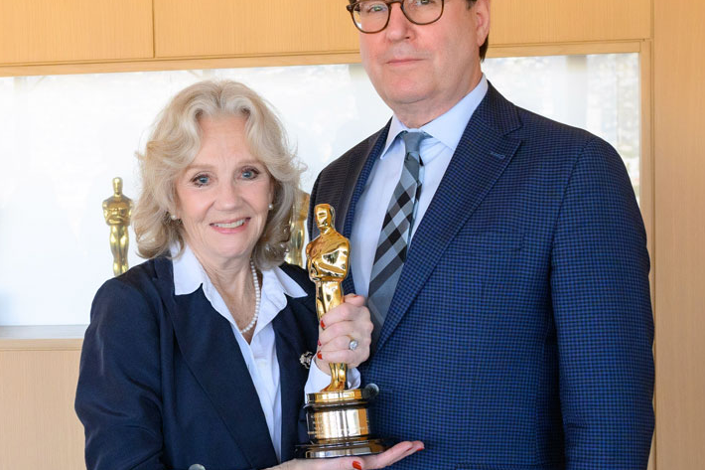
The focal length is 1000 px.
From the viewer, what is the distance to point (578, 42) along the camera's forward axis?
2936mm

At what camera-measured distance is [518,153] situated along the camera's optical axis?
5.17ft

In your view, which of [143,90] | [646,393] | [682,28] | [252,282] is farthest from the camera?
[143,90]

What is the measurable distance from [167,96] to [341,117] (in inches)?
24.6

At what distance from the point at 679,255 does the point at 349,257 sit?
5.50ft

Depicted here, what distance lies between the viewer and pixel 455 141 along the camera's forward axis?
5.51ft

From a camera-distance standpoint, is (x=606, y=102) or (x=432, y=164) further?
(x=606, y=102)

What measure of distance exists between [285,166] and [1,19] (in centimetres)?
184

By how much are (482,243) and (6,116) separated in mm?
2501

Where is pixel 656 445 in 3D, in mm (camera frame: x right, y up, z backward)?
(887, -613, -2938)

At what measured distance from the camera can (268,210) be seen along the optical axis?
5.80 ft

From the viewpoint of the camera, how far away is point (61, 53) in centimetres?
313

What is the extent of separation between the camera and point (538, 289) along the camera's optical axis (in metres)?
1.50

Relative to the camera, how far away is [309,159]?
3419 mm

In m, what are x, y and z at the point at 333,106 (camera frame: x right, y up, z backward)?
(-0.07, 0.43, -3.37)

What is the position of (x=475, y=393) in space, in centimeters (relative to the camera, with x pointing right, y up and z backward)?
(18, -24, -151)

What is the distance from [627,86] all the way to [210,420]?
2011 millimetres

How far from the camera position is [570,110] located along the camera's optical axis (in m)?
3.22

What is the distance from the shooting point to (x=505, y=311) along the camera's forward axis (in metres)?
1.51

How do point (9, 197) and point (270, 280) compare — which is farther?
point (9, 197)

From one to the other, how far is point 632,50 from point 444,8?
1.47 meters

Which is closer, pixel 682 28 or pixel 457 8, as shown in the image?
pixel 457 8

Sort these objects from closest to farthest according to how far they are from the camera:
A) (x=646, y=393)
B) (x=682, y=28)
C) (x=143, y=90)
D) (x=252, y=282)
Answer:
(x=646, y=393) → (x=252, y=282) → (x=682, y=28) → (x=143, y=90)
